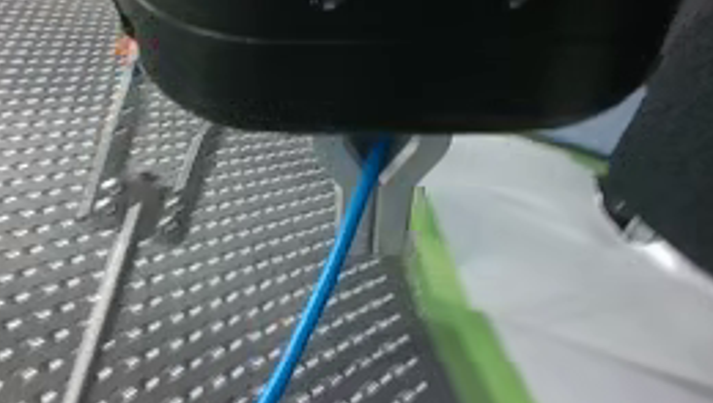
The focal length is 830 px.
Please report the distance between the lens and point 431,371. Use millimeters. 449
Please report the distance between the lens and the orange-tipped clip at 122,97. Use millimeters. 233
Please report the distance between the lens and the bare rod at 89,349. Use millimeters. 275
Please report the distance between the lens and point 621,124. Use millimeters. 1100
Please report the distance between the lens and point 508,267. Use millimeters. 622
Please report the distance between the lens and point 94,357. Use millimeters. 277
